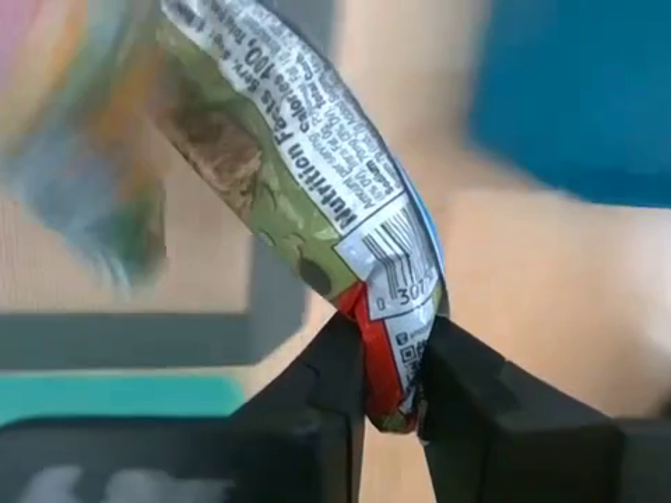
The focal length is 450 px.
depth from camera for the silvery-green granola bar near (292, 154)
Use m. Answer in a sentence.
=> Relative to the camera, the silvery-green granola bar near (292, 154) sits at a depth of 0.081 metres.
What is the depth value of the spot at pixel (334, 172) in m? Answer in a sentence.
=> Looking through the camera, the spot at pixel (334, 172) is about 0.080 metres away.
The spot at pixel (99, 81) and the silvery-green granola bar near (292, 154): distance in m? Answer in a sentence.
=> Measured point to point, the spot at pixel (99, 81) and the silvery-green granola bar near (292, 154) are 0.116 metres apart.
